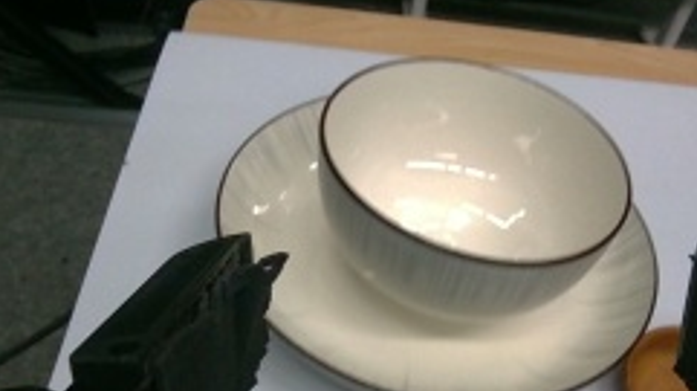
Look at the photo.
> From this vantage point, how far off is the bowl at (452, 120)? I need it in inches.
Close to 10.7 inches.
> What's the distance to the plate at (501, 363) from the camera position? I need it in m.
About 0.242 meters from the camera.
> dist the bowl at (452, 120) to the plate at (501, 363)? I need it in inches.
approx 4.2 inches
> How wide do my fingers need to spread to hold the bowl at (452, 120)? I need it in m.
My estimate is 0.112 meters.
